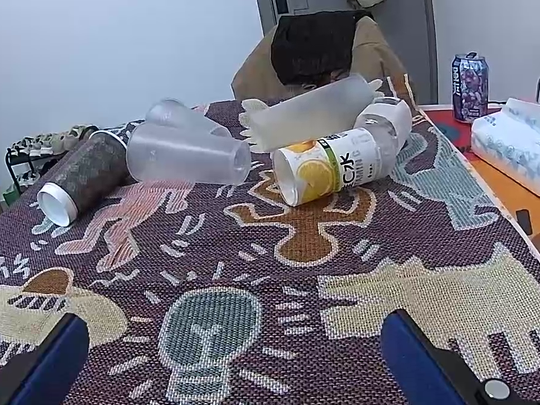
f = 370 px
**The location of the frosted cup @ x=158, y=151: how do I move the purple can @ x=469, y=70 there, using the camera's left/right, up/down and forward/back?**
Left: 18.9 inches / down: 5.7 inches / forward: 0.5 inches.

**The tissue box @ x=522, y=140 doesn't move. Which way, right or left, does the frosted cup @ x=158, y=151 need to travel in the image to reach it?**
Right.

**Considering only width, is the frosted cup @ x=158, y=151 too wide to pass between fingers opened to 1 inch? Answer yes or no.**
Yes.

**Would you say the tissue box @ x=522, y=140 is farther from the viewer than the frosted cup @ x=158, y=151, or closer to the viewer?**
Closer.

